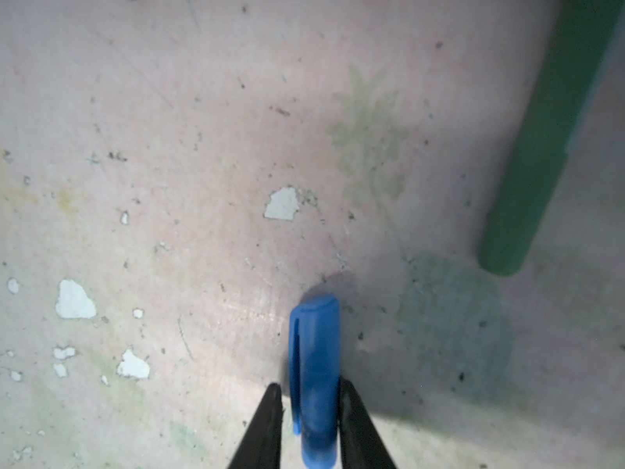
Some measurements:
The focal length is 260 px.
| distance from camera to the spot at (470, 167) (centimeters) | 7.4 |
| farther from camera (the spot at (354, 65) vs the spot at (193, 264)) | spot at (193, 264) |
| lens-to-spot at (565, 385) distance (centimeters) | 8.1 |
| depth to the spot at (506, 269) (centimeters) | 7.1 |
